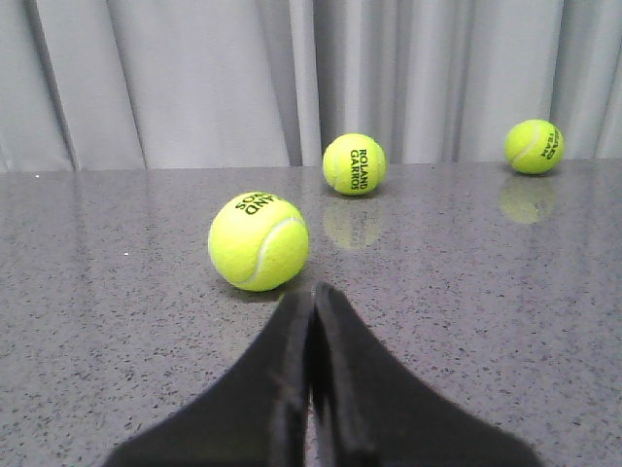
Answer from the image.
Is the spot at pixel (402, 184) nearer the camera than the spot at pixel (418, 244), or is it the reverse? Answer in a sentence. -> The spot at pixel (418, 244) is closest.
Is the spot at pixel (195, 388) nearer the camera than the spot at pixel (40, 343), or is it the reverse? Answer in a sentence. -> The spot at pixel (195, 388) is closest.
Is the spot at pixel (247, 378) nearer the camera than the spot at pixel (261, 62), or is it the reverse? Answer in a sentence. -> The spot at pixel (247, 378) is closest.
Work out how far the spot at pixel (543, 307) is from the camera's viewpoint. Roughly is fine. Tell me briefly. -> 305 millimeters.
